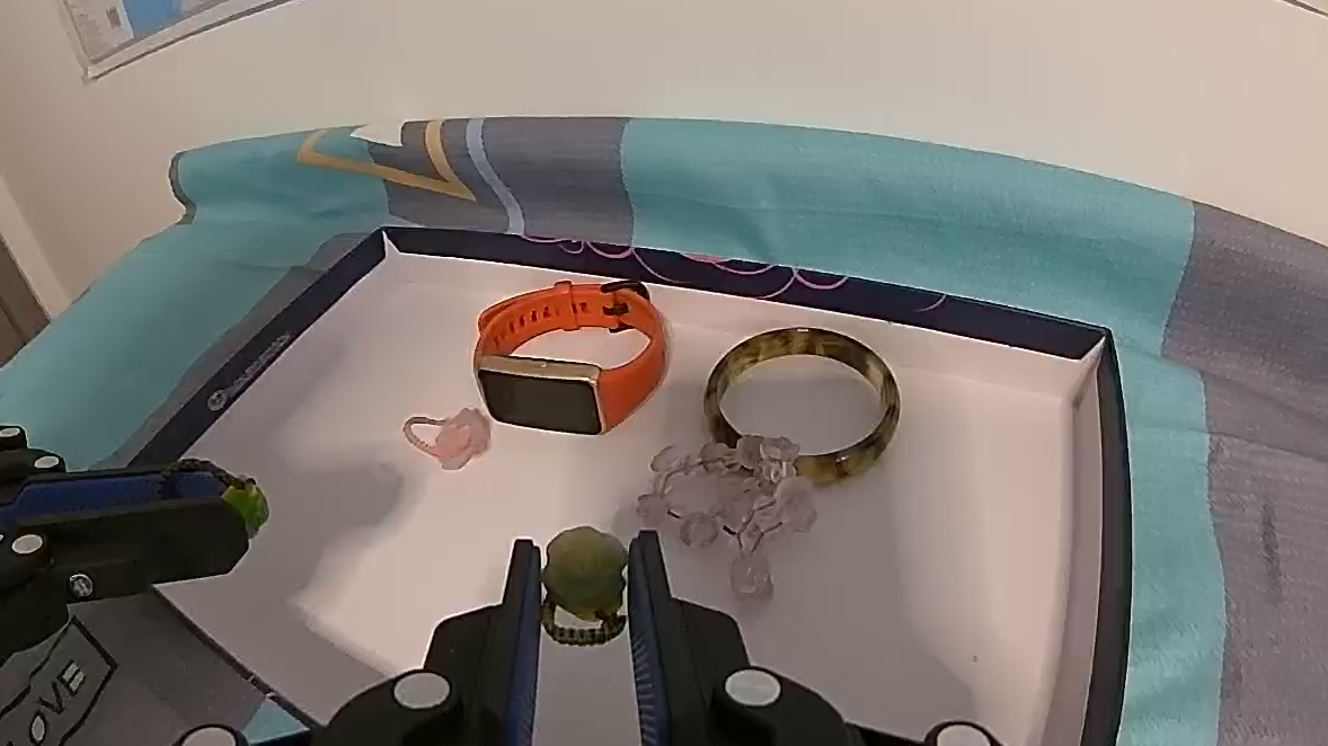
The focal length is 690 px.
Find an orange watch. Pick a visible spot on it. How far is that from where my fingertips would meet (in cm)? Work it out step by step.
Where the fingertips would meet: pixel (584, 580), depth ~ 12.9 cm
Orange watch: pixel (559, 396), depth ~ 21.5 cm
Ahead = object depth - fingertip depth = 21.5 - 12.9 = 8.6 cm
Right of the fingertips ~ -0.7 cm
Down from the fingertips ~ -3.5 cm
Distance = sqrt(ahead**2 + right**2 + down**2) = sqrt(8.6**2 + (-0.7)**2 + (-3.5)**2) = 9.3 cm
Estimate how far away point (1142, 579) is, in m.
0.138
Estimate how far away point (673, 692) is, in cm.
8.1
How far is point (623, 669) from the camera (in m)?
0.162
